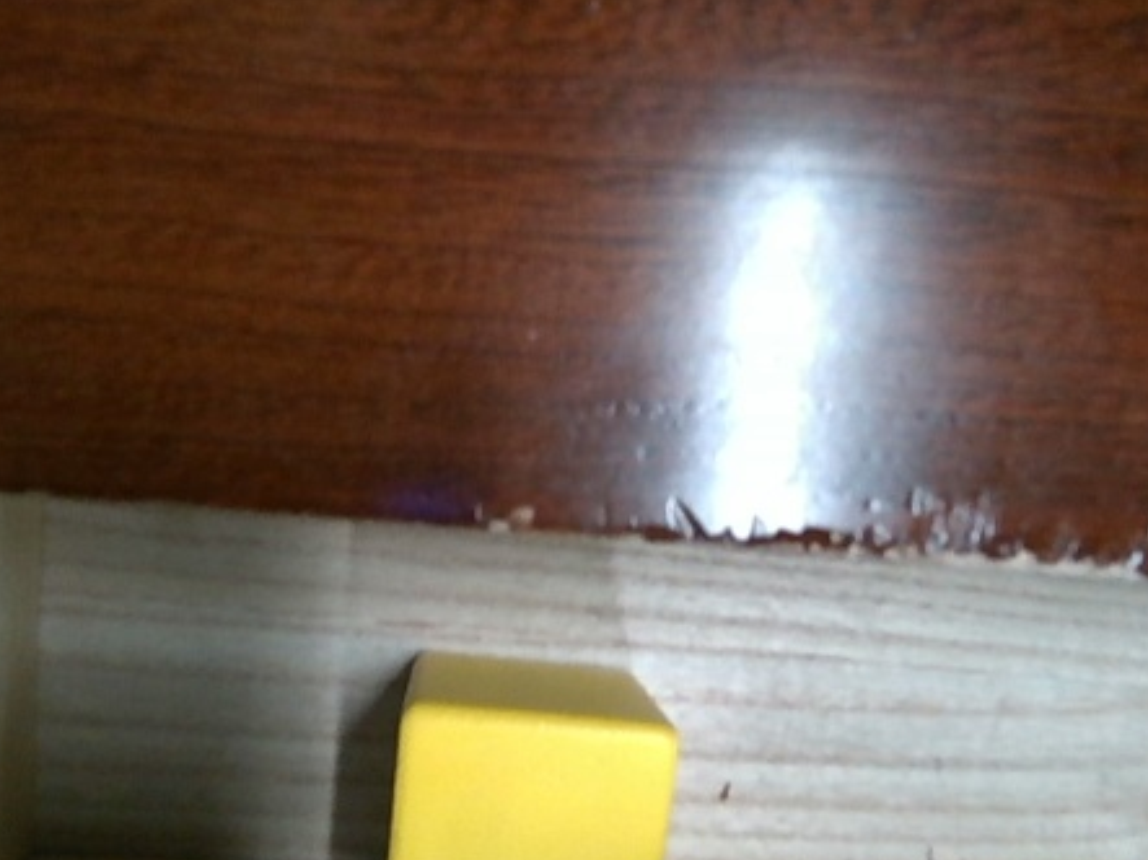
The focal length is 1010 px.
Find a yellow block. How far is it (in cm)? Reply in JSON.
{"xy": [532, 765], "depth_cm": 17.6}
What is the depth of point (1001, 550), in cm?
14.0
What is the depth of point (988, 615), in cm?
23.3
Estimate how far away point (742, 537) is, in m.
0.135
